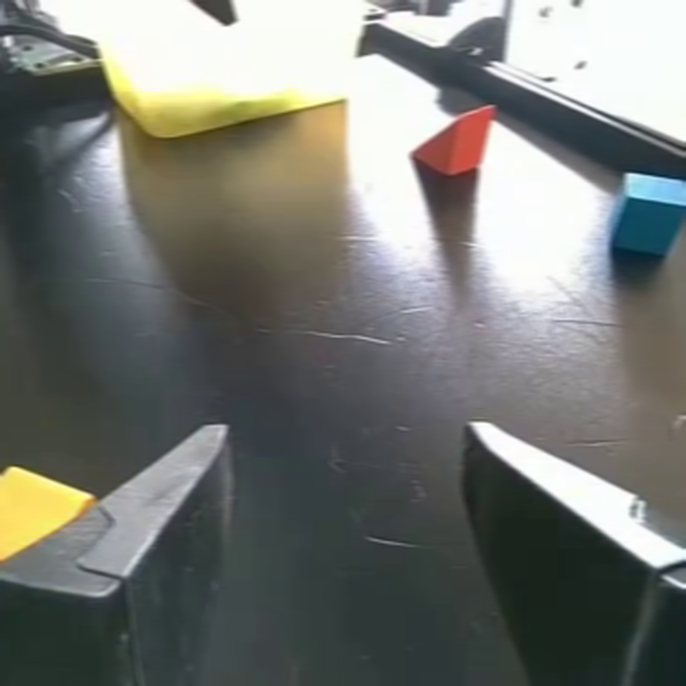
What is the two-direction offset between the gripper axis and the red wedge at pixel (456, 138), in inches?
right by 3 inches, up by 2 inches

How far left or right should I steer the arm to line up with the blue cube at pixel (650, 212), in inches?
right by 7 inches

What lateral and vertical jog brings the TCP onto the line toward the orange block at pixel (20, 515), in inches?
left by 4 inches, down by 2 inches

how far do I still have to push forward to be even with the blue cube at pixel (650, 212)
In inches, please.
9 inches

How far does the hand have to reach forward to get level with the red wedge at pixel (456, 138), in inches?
12 inches

